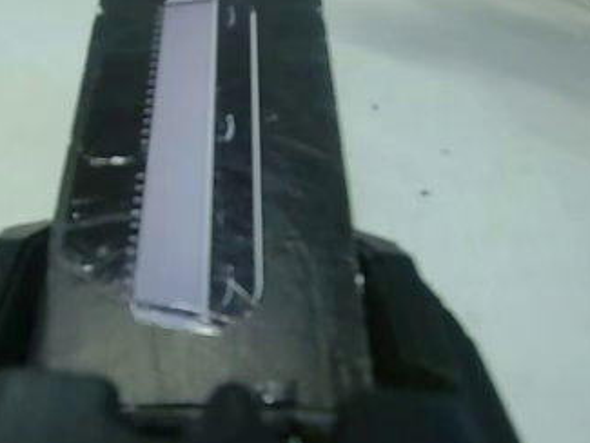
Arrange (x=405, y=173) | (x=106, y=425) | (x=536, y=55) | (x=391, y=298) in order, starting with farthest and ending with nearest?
(x=536, y=55) > (x=405, y=173) > (x=391, y=298) > (x=106, y=425)

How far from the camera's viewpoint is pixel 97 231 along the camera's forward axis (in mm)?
97

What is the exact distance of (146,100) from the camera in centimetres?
11.9

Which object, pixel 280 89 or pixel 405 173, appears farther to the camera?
pixel 405 173

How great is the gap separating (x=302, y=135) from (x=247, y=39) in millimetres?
32

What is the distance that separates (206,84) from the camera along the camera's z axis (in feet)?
0.406

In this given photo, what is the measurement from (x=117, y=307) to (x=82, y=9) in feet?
0.565

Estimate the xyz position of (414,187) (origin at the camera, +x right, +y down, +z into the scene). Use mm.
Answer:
(44, -12, 217)

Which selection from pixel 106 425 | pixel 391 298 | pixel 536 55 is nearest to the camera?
pixel 106 425

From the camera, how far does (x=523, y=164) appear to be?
24.8cm

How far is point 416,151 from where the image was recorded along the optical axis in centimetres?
23.0

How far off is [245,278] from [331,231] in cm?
2.0

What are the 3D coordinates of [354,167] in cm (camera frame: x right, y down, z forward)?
(2.2, -2.0, 21.2)

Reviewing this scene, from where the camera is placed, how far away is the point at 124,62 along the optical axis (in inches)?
4.94

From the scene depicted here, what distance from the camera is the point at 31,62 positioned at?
189mm

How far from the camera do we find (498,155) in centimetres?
24.6

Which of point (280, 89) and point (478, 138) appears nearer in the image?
point (280, 89)

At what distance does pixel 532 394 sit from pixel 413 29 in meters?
0.185

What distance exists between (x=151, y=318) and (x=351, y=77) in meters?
0.185

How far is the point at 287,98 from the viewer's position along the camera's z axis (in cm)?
12.6

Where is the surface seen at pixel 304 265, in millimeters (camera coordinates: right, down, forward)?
(2, 8, 99)

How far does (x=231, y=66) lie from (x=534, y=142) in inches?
6.92

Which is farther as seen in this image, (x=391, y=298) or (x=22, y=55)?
(x=22, y=55)
